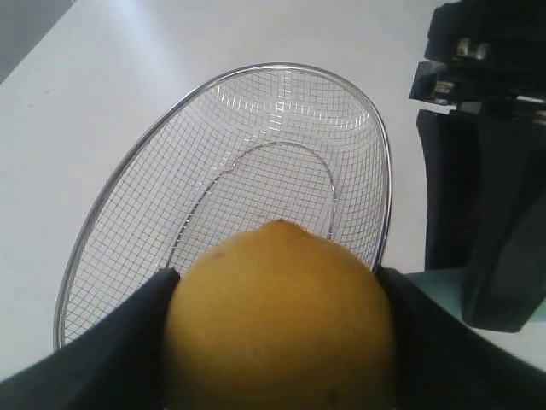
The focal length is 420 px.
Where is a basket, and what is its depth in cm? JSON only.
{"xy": [281, 66], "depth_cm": 36.5}
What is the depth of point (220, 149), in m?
0.391
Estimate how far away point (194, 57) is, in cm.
49.0
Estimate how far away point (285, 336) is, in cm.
7.9
